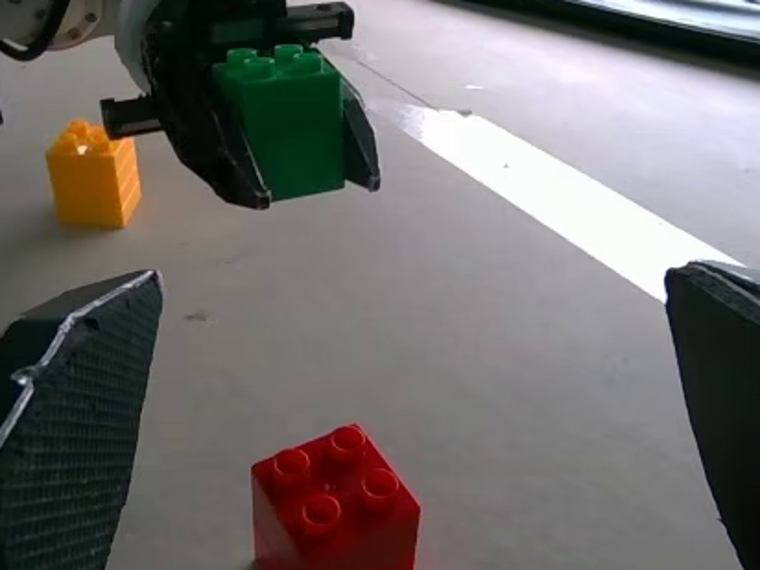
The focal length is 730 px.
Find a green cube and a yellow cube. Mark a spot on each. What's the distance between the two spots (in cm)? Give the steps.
Green cube: at (285, 95), depth ≈ 21.2 cm
Yellow cube: at (93, 168), depth ≈ 31.6 cm
Difference in the image plane ≈ 9.5 cm
Depth difference = 31.6 - 21.2 = 10.4 cm
Distance = sqrt(difference in the image plane^2 + depth difference^2) = sqrt(9.5^2 + 10.4^2) = 14.1 cm
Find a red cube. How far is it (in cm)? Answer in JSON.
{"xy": [334, 510], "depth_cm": 16.5}
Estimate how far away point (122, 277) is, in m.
0.10
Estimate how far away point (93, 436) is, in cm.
7.7
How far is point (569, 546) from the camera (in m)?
0.20
